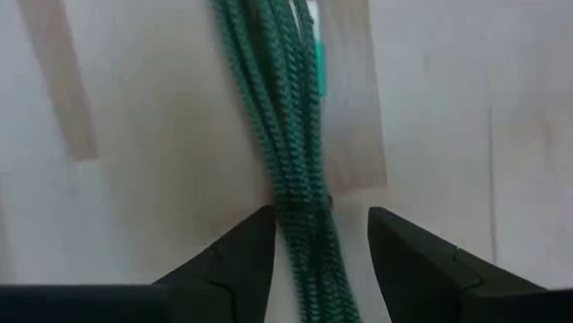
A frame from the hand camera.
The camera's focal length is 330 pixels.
1. Check whether the distance from the camera to the spot at pixel (281,176) exceeds 20 cm.
no
2. In this picture, how far from the camera is the spot at pixel (525,217) in cm? Roughly is fine.
around 13 cm
3. What's the z-distance of the spot at pixel (252,123) from the camera in cm? Roughly is fine.
around 11 cm
4. Estimate depth: the spot at pixel (184,259). I need it in cm. Roughly is fine.
around 11 cm
5. Range to the spot at pixel (391,60) in cm? Roughly is fine.
around 11 cm
6. How much is the distance from the spot at pixel (252,123) to the spot at pixel (391,60) in cm? Roughly is fine.
around 5 cm
